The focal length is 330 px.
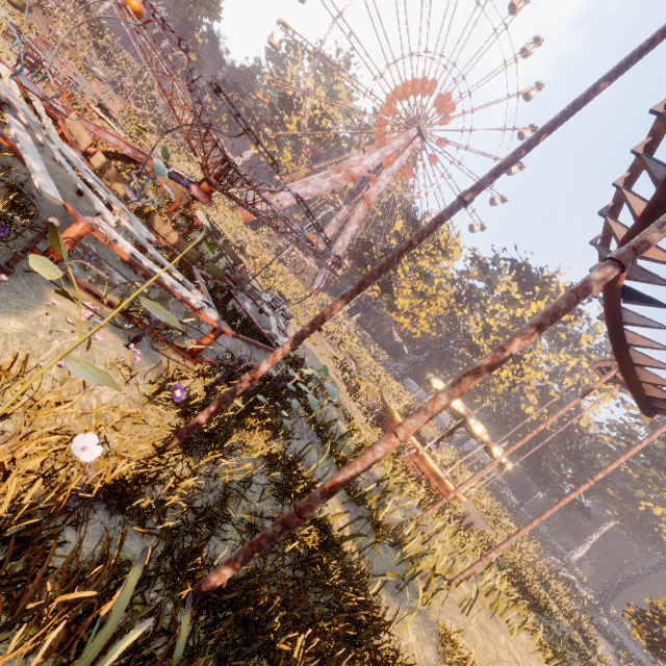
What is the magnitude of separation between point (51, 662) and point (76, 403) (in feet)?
9.63

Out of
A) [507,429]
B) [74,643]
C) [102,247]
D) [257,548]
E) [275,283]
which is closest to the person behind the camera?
[74,643]

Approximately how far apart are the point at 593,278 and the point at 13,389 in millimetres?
6058

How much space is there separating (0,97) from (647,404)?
18344 millimetres

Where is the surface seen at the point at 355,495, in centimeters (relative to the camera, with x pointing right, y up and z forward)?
(64, -469, 959)

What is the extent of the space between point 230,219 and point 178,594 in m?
30.9

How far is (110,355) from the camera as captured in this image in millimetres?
5363

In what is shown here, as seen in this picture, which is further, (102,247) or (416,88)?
(416,88)

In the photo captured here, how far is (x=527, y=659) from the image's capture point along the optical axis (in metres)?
11.1

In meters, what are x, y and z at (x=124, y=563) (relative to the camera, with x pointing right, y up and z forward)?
(-2.17, -2.40, 3.47)

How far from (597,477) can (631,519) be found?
2498 inches

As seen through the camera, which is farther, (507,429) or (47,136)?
(507,429)

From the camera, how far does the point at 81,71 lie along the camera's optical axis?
75.6 ft

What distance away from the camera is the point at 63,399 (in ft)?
13.6

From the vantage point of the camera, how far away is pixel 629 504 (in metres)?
54.0

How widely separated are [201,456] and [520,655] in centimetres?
1253

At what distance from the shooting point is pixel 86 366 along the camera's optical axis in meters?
1.83

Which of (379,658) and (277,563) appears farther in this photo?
(379,658)

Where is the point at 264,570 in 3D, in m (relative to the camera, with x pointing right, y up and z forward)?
(-1.01, -3.54, 4.95)

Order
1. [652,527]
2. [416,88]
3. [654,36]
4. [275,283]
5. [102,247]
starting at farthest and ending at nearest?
[652,527] → [416,88] → [275,283] → [102,247] → [654,36]

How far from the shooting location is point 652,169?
5820 mm

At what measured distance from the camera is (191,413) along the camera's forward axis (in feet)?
19.1

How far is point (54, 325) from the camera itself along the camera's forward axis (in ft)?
16.8
